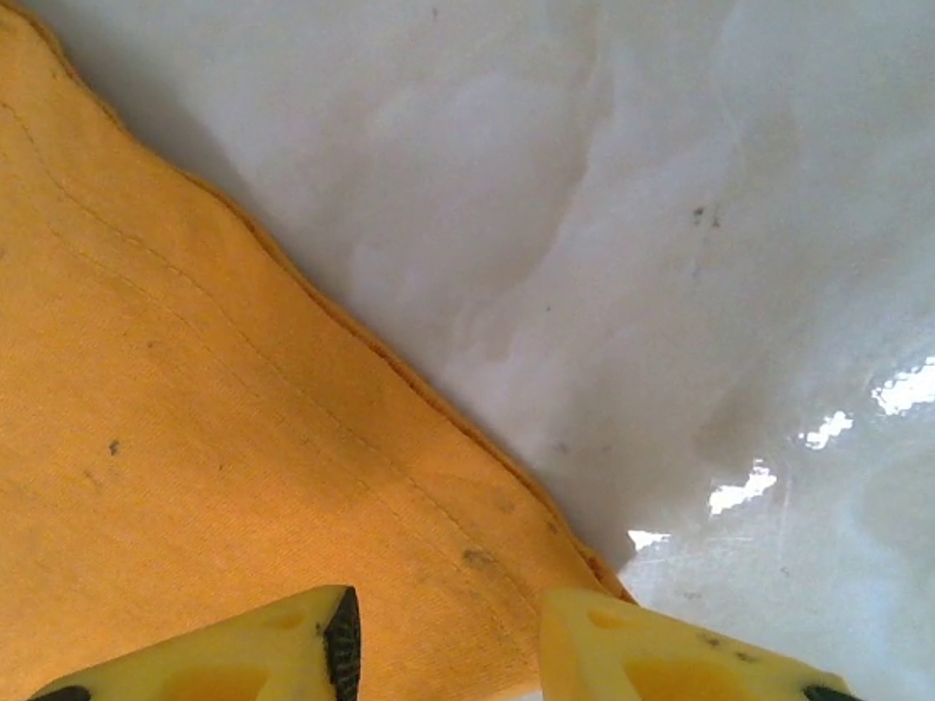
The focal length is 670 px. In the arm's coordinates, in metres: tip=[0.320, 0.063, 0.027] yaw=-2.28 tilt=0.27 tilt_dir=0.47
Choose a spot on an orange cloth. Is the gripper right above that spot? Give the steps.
Orange cloth: pixel (160, 444)
Going straight down, the gripper lands at: (472, 547)
Error right in the picture: about -0.057 m
Error up in the picture: about 0.012 m
Picture right, in the arm's axes = (cos(yaw), sin(yaw)) = (cos(-2.28), sin(-2.28)) = (-0.651, -0.759)
Picture up, in the arm's axes = (-sin(yaw), cos(yaw)) = (0.759, -0.651)
Move = error right * picture right + error up * picture up = -0.057 * (-0.651, -0.759) + 0.012 * (0.759, -0.651) = (0.046, 0.035) m
Target = tip + move = (0.320, 0.063) + (0.046, 0.035) = (0.366, 0.098) m
Length of the move = sqrt(0.046^2 + 0.035^2) = 0.058 m
Lined up (within 0.02 m)? 0.058 >= 0.02, so no
